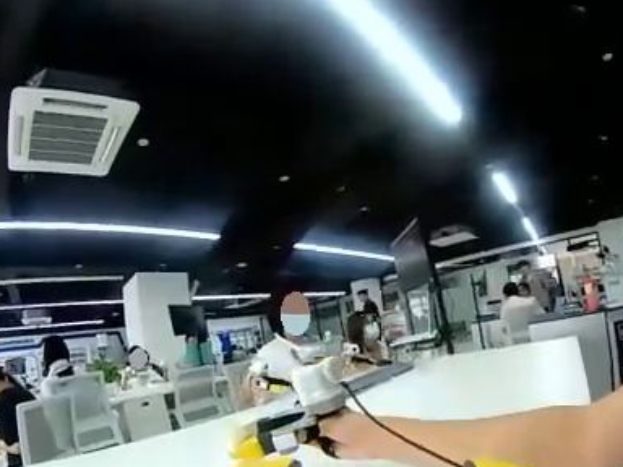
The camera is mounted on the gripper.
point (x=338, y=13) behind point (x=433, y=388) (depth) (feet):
3.2
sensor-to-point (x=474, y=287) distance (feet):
15.4
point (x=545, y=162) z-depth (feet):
12.2
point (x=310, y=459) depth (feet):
1.8
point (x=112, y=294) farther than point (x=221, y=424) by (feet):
15.7
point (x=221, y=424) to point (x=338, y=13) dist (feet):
7.6
